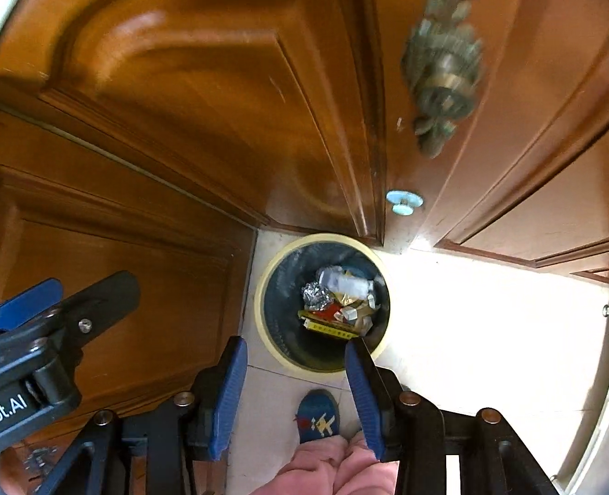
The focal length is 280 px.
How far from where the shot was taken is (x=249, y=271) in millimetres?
684

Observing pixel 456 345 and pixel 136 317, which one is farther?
pixel 456 345

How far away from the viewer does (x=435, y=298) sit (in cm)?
59.1

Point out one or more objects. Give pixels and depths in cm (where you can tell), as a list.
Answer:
- ornate metal door handle (443, 67)
- collected trash (337, 303)
- pale tile floor (466, 311): 56.9 cm

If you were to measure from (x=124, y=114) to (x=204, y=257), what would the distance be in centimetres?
34.0

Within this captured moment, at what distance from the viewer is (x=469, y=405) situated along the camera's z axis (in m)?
0.53

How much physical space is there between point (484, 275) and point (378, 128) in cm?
55.8

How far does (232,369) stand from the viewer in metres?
0.10

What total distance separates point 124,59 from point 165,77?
0.102 feet

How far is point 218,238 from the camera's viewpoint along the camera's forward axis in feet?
1.75

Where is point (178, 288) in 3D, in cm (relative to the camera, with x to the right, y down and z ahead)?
(-21.0, 6.5, 44.1)

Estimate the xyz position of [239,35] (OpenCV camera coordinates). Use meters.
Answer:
(-0.029, -0.101, 0.105)

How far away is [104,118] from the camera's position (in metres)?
0.19

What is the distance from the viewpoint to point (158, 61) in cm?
12.2

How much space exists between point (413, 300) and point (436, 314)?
65 mm

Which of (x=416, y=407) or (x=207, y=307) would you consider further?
(x=207, y=307)

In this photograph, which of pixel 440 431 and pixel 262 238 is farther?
pixel 262 238

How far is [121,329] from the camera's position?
322 mm
